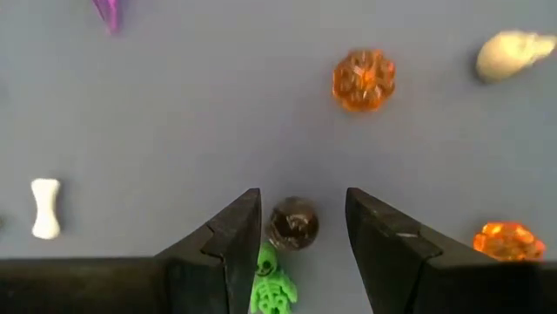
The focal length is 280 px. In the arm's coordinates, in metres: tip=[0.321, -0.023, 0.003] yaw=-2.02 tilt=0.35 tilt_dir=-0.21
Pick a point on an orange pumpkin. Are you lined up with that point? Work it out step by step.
Orange pumpkin: pixel (364, 78)
Where the gripper would land: (304, 204)
Offset right in the image ≈ 0.023 m
Offset up in the image ≈ 0.048 m
Image right, in the arm's axes = (cos(yaw), sin(yaw)) = (cos(-2.02), sin(-2.02)) = (-0.434, -0.901)
Image up, in the arm's axes = (-sin(yaw), cos(yaw)) = (0.901, -0.434)
Move = offset right × image right + offset up × image up = 0.023 × (-0.434, -0.901) + 0.048 × (0.901, -0.434) = (0.033, -0.042) m
Goal = tip + move = (0.321, -0.023) + (0.033, -0.042) = (0.354, -0.065) m
Distance to move = √(0.033² + (-0.042)²) = 0.053 m
Lined up (within 0.02 m)? 0.053 ≥ 0.02, so no
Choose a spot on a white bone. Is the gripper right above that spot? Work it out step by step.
White bone: pixel (45, 208)
Where the gripper would land: (304, 204)
Offset right in the image ≈ -0.109 m
Offset up in the image ≈ -0.004 m
Image right, in the arm's axes = (cos(yaw), sin(yaw)) = (cos(-2.02), sin(-2.02)) = (-0.434, -0.901)
Image up, in the arm's axes = (-sin(yaw), cos(yaw)) = (0.901, -0.434)
Move = offset right × image right + offset up × image up = -0.109 × (-0.434, -0.901) + (-0.004) × (0.901, -0.434) = (0.044, 0.100) m
Goal = tip + move = (0.321, -0.023) + (0.044, 0.100) = (0.365, 0.077) m
Distance to move = √(0.044² + 0.100²) = 0.109 m
Lined up (within 0.02 m)? 0.109 ≥ 0.02, so no
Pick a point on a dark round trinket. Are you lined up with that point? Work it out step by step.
Dark round trinket: pixel (292, 223)
Where the gripper would land: (304, 204)
Offset right in the image ≈ -0.004 m
Offset up in the image ≈ -0.005 m
Image right, in the arm's axes = (cos(yaw), sin(yaw)) = (cos(-2.02), sin(-2.02)) = (-0.434, -0.901)
Image up, in the arm's axes = (-sin(yaw), cos(yaw)) = (0.901, -0.434)
Move = offset right × image right + offset up × image up = -0.004 × (-0.434, -0.901) + (-0.005) × (0.901, -0.434) = (-0.003, 0.006) m
Goal = tip + move = (0.321, -0.023) + (-0.003, 0.006) = (0.318, -0.017) m
Distance to move = √((-0.003)² + 0.006²) = 0.007 m
Lined up (within 0.02 m)? 0.007 < 0.02, so yes
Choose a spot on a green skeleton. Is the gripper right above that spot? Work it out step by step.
Green skeleton: pixel (273, 288)
Where the gripper would land: (304, 204)
Offset right in the image ≈ -0.011 m
Offset up in the image ≈ -0.033 m
Image right, in the arm's axes = (cos(yaw), sin(yaw)) = (cos(-2.02), sin(-2.02)) = (-0.434, -0.901)
Image up, in the arm's axes = (-sin(yaw), cos(yaw)) = (0.901, -0.434)
Move = offset right × image right + offset up × image up = -0.011 × (-0.434, -0.901) + (-0.033) × (0.901, -0.434) = (-0.025, 0.024) m
Goal = tip + move = (0.321, -0.023) + (-0.025, 0.024) = (0.296, 0.001) m
Distance to move = √((-0.025)² + 0.024²) = 0.035 m
Lined up (within 0.02 m)? 0.035 ≥ 0.02, so no
